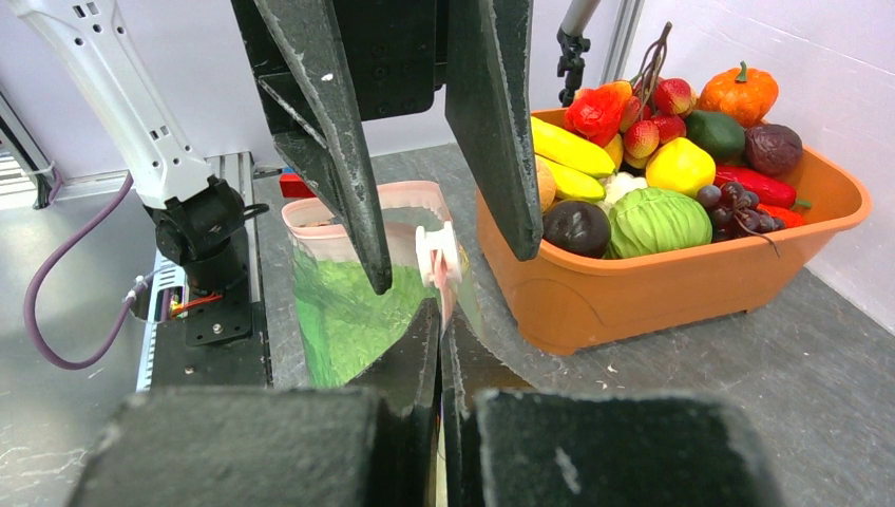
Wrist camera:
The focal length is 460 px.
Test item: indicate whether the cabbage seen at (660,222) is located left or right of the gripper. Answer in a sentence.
To bring the tool in line with the cabbage seen at (660,222), nudge it right.
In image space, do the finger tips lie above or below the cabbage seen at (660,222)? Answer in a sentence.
In the camera image, the finger tips are below the cabbage seen at (660,222).
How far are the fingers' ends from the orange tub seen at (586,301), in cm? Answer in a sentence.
From the fingertips, the distance to the orange tub comes to 30.6 cm.
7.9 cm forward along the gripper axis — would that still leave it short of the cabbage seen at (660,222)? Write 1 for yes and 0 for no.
1
